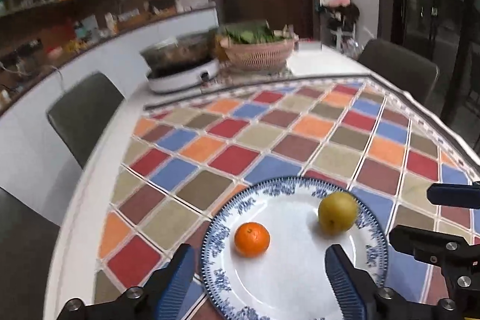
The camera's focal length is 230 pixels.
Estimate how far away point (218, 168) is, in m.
0.371
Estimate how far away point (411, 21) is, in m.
1.095
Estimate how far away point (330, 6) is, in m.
1.502
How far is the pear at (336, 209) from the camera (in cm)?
26.4
